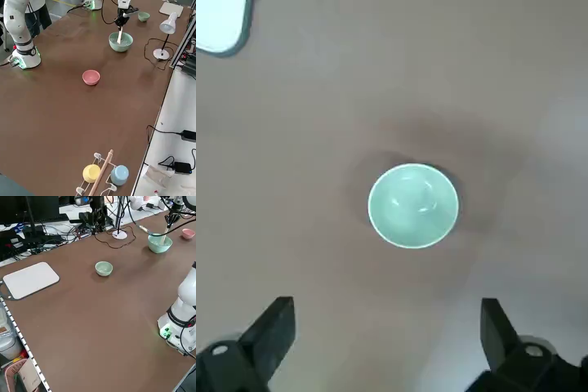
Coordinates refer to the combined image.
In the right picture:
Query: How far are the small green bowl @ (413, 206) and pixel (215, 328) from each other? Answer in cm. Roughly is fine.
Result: The distance is about 42 cm.
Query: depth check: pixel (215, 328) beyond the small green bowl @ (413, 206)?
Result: Yes
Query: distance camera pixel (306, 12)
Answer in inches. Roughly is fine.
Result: The camera is 16 in from pixel (306, 12).
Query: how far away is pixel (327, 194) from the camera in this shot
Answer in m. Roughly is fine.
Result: Roughly 0.48 m.
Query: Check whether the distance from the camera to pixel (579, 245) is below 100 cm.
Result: Yes
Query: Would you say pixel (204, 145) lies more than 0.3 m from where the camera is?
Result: Yes
